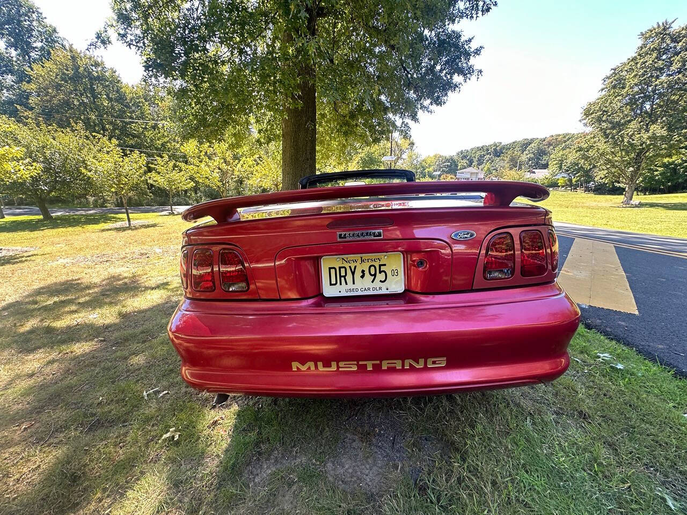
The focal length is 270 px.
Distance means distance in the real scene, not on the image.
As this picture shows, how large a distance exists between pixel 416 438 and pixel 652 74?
105ft

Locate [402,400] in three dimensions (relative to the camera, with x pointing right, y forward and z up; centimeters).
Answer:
(40, 184, -97)

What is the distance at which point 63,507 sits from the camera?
4.23 ft

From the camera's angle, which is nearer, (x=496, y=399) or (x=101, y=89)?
(x=496, y=399)

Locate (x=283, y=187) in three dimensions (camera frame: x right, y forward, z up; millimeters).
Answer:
(-1011, 4602, 1183)

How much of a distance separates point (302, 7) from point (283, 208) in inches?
103

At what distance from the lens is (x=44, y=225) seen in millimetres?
13711

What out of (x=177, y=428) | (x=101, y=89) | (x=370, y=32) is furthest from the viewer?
(x=101, y=89)

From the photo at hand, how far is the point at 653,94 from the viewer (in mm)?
19719

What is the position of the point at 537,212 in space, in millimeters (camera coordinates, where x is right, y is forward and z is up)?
(948, 1330, 222)

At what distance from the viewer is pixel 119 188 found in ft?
40.4

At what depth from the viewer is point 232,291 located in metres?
1.36

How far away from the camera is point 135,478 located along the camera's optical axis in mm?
1400

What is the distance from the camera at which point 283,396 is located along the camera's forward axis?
129 cm

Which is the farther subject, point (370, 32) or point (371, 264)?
point (370, 32)

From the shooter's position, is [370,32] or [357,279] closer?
[357,279]

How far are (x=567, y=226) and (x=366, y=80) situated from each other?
1139cm

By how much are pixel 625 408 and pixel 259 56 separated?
501 cm

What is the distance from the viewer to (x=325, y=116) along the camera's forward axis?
20.3 ft

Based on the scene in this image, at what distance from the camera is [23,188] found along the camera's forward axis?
13.8 metres

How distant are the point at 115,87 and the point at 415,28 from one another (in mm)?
39186

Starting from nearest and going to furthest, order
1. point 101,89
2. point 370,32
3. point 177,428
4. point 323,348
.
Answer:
point 323,348 → point 177,428 → point 370,32 → point 101,89

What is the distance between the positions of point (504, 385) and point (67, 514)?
210 centimetres
